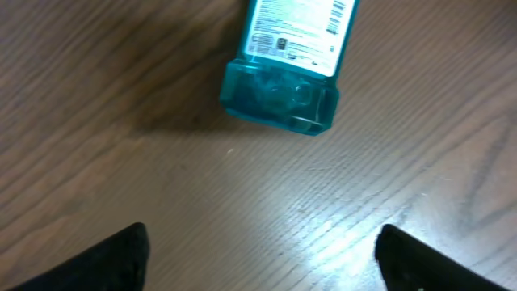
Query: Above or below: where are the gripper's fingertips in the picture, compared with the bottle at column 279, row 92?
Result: below
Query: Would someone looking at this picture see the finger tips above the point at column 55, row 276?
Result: yes
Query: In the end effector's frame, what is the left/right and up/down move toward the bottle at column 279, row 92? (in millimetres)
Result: 12 millimetres to the right, then 32 millimetres up
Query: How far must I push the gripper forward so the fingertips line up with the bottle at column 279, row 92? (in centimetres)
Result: 8.4 centimetres
